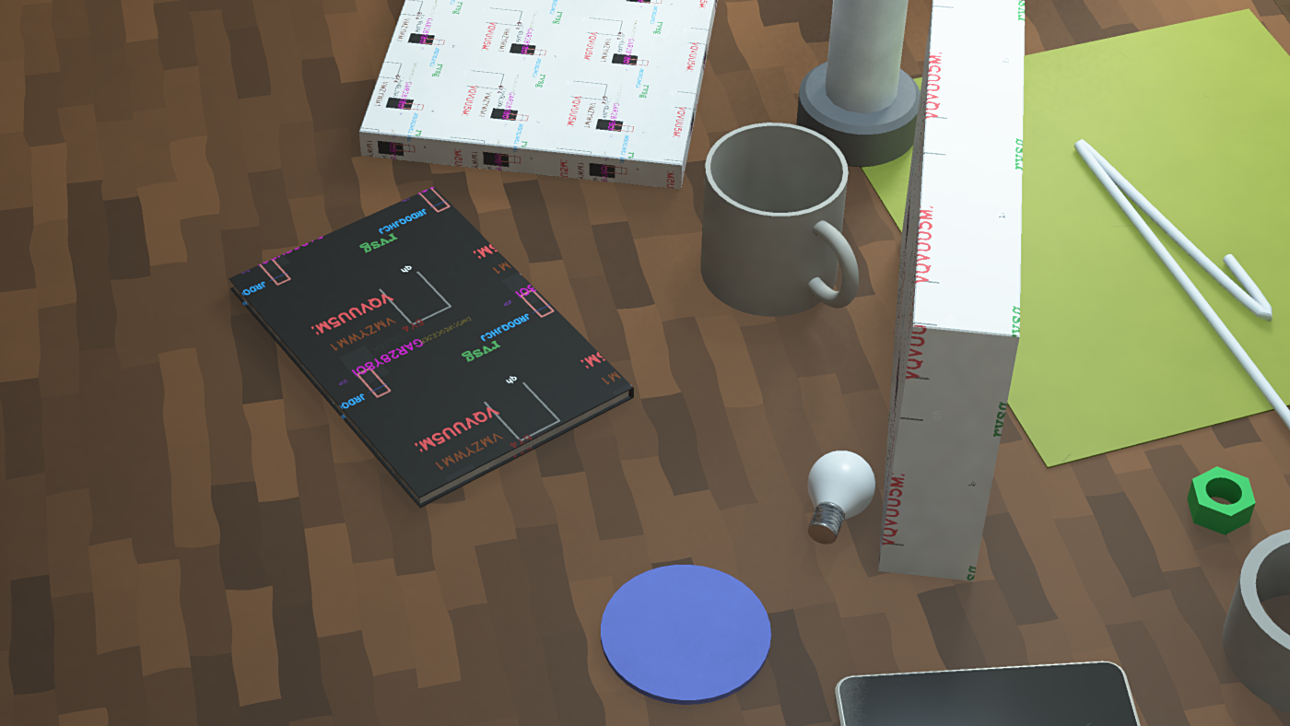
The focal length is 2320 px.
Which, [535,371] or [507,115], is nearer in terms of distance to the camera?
[535,371]

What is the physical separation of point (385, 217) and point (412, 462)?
21.0cm

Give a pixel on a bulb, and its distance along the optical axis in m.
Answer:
[838, 492], 1.282 m

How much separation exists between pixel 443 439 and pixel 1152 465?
410mm

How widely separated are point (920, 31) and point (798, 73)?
0.100 metres

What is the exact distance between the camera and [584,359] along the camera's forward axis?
138.0cm

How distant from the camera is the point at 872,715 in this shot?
3.951 ft

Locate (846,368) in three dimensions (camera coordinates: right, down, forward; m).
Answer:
(0.121, 0.003, 1.392)

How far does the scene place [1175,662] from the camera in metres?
1.242

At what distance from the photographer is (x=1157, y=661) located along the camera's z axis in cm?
124.2

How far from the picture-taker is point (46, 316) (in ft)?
4.628

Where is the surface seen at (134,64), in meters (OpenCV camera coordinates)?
(-0.349, -0.204, 1.583)

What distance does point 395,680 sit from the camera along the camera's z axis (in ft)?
4.018

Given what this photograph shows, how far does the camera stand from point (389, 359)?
1377 millimetres

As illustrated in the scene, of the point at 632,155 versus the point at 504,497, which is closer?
the point at 504,497

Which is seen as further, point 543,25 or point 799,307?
point 543,25

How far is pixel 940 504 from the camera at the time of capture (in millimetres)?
1234

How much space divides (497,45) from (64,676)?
0.555 meters
